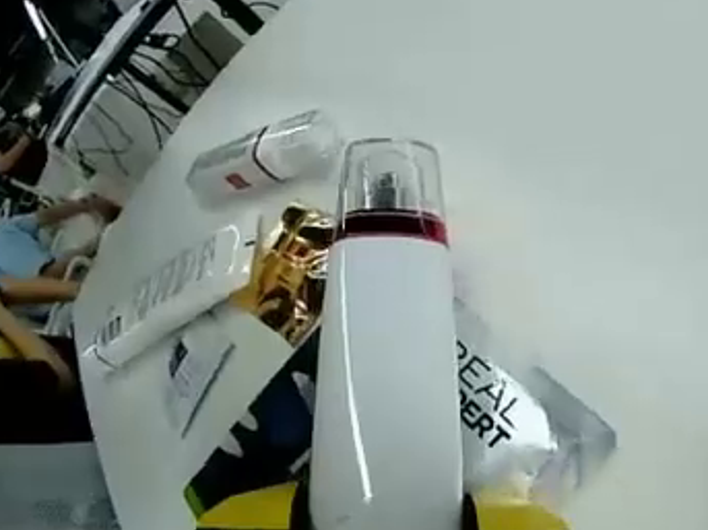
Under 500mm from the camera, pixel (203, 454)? yes
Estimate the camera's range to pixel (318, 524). 89mm
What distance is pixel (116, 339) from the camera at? 261mm
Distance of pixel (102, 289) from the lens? 401mm
